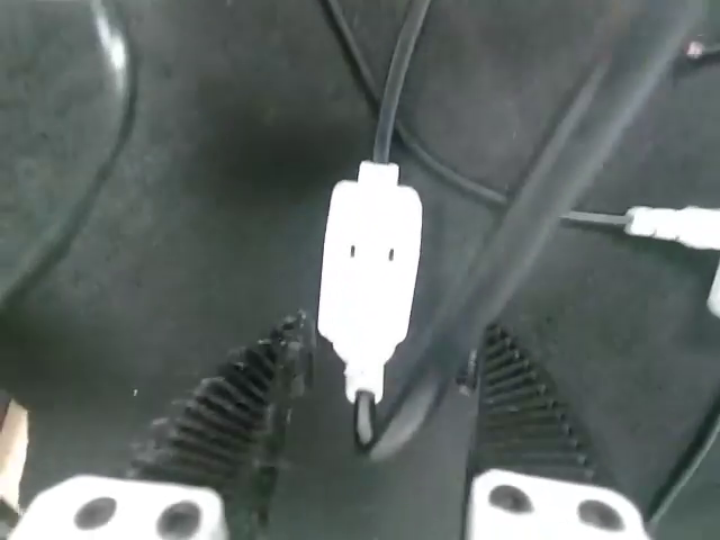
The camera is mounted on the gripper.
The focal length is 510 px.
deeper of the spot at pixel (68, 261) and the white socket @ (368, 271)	spot at pixel (68, 261)
